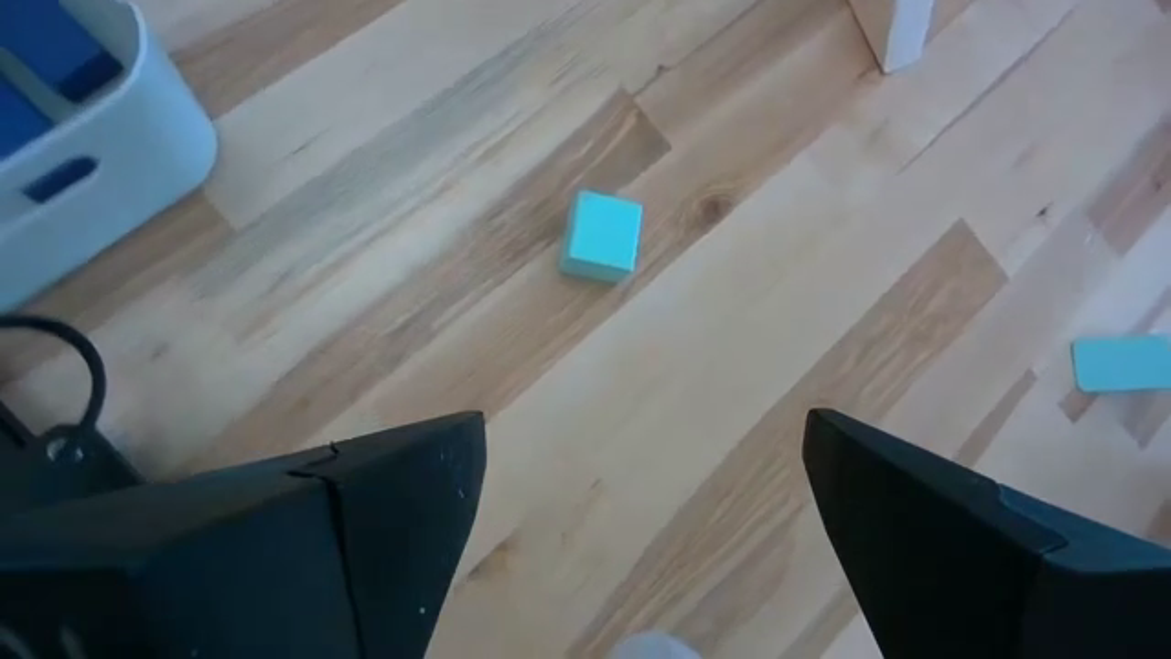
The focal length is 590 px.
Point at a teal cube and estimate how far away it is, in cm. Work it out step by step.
Position in the image: (599, 255)
Endpoints: (595, 278), (611, 197)
Size in the image = sqrt((611 - 595)^2 + (278 - 197)^2) = 83 px
Real size: about 3.6 cm
Distance = focal length * real size / size in the image = 590 * 3.6 / 83 = 25.6 cm
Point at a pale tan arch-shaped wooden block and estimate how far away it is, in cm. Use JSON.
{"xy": [897, 26], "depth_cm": 31.9}
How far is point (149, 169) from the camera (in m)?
0.214
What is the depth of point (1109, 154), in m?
0.365
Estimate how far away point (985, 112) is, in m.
0.347
